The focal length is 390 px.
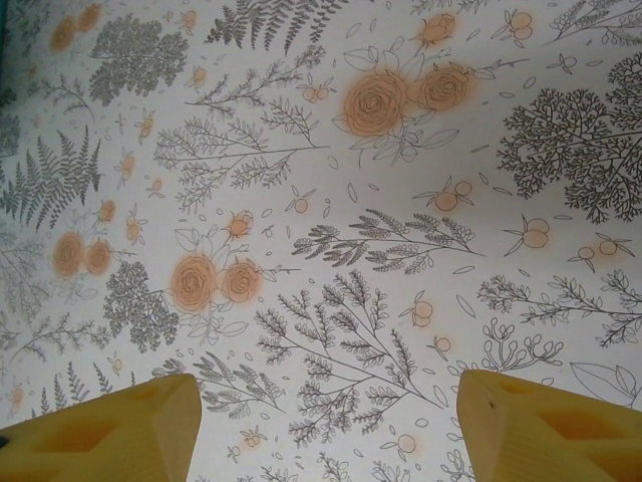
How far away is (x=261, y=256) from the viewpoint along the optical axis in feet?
0.844

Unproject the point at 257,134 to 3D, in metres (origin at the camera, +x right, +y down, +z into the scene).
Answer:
(-0.047, -0.075, 0.276)

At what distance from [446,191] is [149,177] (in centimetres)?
23.1

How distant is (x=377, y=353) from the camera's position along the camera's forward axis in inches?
8.49

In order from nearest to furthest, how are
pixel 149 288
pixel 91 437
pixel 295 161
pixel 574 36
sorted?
pixel 91 437 < pixel 574 36 < pixel 295 161 < pixel 149 288

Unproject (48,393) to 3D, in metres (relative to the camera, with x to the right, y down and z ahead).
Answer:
(-0.229, 0.126, 0.321)

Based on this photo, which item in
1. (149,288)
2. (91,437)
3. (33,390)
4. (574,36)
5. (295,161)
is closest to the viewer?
(91,437)

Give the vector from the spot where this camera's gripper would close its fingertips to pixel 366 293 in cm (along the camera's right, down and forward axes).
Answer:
(2.3, -0.5, 13.0)

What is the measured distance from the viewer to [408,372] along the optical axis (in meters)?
0.207

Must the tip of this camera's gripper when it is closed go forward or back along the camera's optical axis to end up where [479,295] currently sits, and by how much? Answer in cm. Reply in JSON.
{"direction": "forward", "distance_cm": 10.6}

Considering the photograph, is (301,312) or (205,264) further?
(205,264)

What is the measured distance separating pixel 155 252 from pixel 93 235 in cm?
7.7

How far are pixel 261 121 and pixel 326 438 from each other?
208 millimetres

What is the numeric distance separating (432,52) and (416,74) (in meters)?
0.016

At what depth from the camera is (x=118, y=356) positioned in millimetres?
295

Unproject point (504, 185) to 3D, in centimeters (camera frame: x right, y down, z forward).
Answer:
(9.4, -2.9, 20.3)

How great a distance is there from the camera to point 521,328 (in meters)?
0.189

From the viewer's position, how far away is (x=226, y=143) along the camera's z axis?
286 mm

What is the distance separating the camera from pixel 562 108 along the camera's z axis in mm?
197

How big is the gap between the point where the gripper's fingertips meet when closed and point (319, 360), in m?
0.140

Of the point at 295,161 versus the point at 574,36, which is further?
the point at 295,161

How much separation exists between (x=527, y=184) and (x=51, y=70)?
0.459m

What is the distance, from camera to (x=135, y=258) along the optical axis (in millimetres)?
305

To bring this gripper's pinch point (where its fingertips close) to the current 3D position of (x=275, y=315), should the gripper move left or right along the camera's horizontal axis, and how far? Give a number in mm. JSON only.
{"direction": "left", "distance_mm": 32}

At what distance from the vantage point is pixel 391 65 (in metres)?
0.241

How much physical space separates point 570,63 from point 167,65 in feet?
0.967
